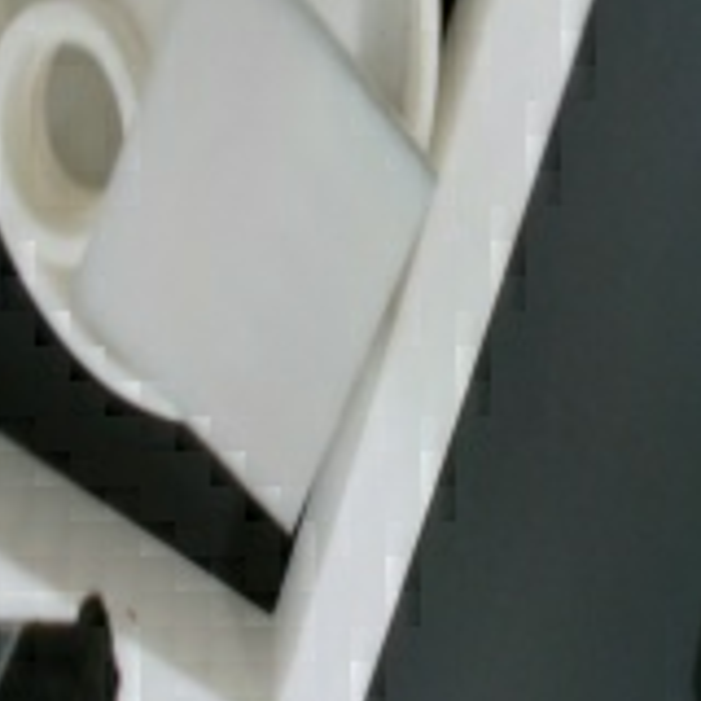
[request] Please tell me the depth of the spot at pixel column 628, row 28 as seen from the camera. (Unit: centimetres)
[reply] Somewhere near 18.2 centimetres.
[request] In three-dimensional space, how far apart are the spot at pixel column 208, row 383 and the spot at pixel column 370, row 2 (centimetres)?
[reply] About 8.8 centimetres apart.
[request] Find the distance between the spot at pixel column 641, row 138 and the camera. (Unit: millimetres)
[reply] I'd say 189 millimetres.
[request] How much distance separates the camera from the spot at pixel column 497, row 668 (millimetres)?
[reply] Roughly 217 millimetres from the viewpoint.
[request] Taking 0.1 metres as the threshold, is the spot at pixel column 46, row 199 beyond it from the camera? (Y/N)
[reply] Y
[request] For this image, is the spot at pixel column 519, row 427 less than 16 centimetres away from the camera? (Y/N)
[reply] N
